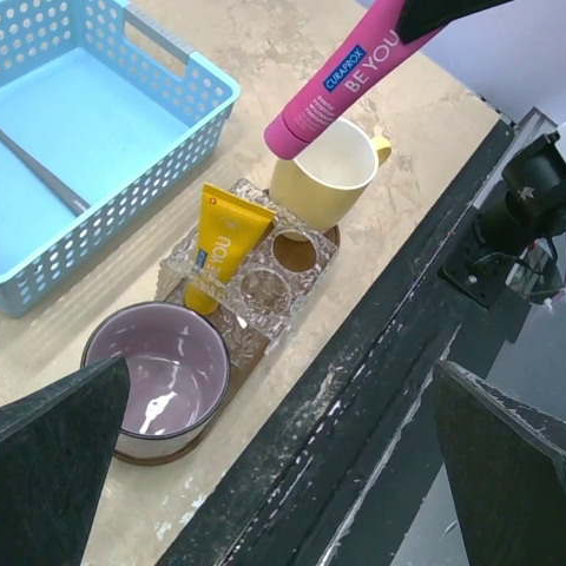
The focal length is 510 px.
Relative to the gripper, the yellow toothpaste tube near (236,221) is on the left.
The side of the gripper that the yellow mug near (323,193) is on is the right.
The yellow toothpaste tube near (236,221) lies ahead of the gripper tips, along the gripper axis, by 164 mm.
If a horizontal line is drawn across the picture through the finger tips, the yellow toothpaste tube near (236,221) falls above it.
